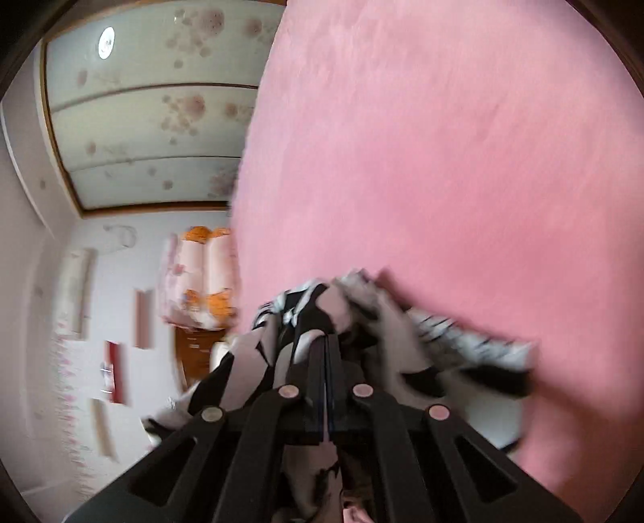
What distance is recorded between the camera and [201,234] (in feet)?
5.467

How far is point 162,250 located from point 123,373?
1291 mm

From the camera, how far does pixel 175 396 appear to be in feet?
5.245

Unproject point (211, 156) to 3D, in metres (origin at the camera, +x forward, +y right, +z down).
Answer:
(1.999, -1.074, -1.145)

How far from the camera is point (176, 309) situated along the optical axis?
1.489 meters

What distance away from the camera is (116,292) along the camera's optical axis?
1.741 metres

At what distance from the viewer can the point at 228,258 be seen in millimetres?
1604

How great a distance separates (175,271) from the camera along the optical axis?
1509 millimetres

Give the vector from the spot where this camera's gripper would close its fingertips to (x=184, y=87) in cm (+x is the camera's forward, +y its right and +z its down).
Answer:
(115.3, -109.1, -151.7)

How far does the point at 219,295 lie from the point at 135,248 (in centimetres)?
146.2

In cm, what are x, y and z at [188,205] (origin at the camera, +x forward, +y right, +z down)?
(243.4, -153.4, -79.9)

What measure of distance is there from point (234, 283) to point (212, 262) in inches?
9.02

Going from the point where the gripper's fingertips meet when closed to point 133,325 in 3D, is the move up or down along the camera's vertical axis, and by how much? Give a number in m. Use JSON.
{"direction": "down", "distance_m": 0.403}

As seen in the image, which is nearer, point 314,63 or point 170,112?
point 314,63

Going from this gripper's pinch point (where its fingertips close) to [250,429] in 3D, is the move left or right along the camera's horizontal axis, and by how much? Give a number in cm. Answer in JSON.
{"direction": "left", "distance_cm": 2.1}

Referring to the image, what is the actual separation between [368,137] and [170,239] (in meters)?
1.917

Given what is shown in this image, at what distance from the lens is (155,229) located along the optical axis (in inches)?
86.55

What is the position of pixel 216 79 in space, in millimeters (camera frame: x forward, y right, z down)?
(1321, -821, -1520)

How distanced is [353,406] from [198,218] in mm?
2842

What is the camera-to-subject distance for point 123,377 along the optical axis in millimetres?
1447

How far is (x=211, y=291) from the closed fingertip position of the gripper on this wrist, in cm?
152.9

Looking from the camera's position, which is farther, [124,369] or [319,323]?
[124,369]

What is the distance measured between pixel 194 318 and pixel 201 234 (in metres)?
0.623

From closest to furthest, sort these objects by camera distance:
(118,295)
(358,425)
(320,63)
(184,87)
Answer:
1. (358,425)
2. (320,63)
3. (184,87)
4. (118,295)

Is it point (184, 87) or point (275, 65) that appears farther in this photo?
point (184, 87)

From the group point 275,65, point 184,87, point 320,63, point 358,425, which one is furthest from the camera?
point 184,87

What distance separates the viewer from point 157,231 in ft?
7.217
